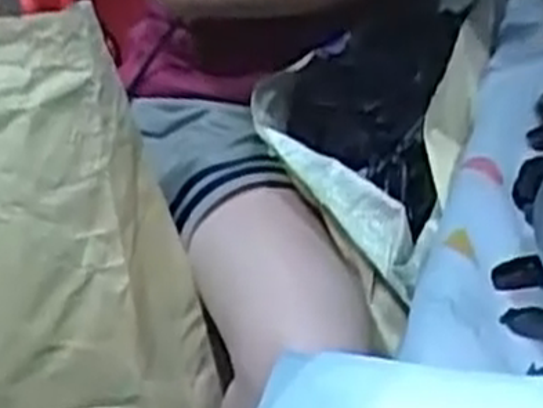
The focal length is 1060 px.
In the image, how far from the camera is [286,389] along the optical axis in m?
0.512

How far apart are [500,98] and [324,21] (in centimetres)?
15.0

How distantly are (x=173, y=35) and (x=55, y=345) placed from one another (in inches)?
11.43

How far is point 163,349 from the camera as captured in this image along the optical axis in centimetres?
88.8

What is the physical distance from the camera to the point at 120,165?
0.790 metres

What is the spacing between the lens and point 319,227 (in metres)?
0.807

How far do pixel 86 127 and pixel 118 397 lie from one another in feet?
0.773

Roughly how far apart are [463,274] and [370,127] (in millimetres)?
249

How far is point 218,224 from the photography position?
2.740 feet

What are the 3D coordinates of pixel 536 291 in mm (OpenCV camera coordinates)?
(153, 50, 611)

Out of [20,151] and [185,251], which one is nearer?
[20,151]

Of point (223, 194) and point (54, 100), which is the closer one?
point (54, 100)

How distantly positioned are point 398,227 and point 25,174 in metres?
0.268

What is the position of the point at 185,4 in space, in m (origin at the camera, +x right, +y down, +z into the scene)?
(-0.069, -0.161, 0.866)

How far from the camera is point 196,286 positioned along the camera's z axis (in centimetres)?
86.3

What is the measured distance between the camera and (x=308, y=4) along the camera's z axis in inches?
31.54

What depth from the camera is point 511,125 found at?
83.1 cm

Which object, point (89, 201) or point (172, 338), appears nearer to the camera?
point (89, 201)

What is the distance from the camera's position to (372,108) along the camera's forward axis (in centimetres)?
85.7

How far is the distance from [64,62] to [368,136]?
25.3cm

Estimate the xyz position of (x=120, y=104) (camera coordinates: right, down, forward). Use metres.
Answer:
(-0.109, -0.072, 0.769)
